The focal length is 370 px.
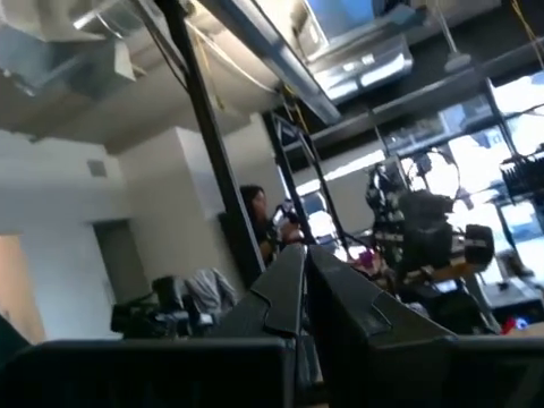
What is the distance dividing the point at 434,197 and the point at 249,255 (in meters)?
0.425

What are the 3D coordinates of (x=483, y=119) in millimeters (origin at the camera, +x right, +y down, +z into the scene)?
(2162, -864, 3688)

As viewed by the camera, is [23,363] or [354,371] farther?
[354,371]

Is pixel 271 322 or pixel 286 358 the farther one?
pixel 271 322

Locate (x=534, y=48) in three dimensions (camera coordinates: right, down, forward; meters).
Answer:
(2.517, -1.495, 3.438)

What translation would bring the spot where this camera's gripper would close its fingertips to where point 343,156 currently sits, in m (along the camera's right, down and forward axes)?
(0.815, -0.559, 4.088)

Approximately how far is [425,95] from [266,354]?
433.0 cm

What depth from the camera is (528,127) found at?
11.526 ft

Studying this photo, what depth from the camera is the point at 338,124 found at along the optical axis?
13.764ft

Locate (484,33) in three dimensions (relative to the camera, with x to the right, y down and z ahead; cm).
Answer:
(211.4, -169.6, 357.7)

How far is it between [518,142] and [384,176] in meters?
3.619

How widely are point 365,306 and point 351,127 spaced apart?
426.3cm

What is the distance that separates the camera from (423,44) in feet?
12.558

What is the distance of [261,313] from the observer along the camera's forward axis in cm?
6.5

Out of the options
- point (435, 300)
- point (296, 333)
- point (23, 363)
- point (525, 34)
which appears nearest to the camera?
point (23, 363)

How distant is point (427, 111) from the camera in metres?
3.887

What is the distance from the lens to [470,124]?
3735 mm

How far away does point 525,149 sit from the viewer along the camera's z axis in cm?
352.4

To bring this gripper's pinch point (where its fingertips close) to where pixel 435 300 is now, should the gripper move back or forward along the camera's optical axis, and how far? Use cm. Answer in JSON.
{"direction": "forward", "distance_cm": 60.8}

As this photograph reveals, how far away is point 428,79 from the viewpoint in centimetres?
383.0

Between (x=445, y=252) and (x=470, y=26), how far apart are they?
154.90 inches

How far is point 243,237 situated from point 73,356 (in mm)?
827

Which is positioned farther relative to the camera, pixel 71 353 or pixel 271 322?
pixel 271 322

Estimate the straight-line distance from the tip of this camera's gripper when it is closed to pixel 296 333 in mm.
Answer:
51

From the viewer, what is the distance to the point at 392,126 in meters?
4.018

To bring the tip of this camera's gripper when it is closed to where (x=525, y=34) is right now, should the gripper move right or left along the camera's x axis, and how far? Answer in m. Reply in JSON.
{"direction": "right", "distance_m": 2.423}

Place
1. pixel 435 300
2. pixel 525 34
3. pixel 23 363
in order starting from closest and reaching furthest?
1. pixel 23 363
2. pixel 435 300
3. pixel 525 34
